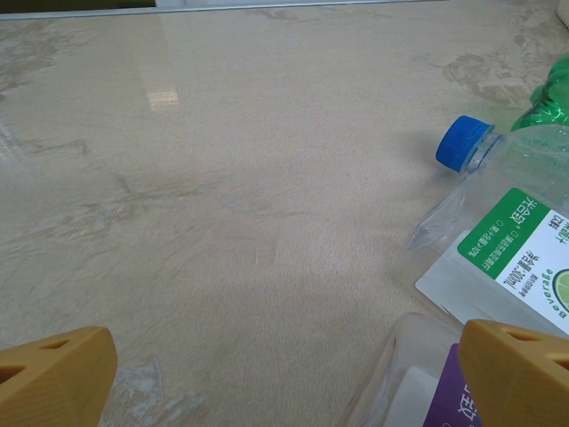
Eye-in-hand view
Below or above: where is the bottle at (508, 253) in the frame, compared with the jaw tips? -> above
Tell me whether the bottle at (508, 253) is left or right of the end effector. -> right
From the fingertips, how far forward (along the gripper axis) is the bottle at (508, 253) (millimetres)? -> 45
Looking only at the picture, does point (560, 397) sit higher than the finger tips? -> no
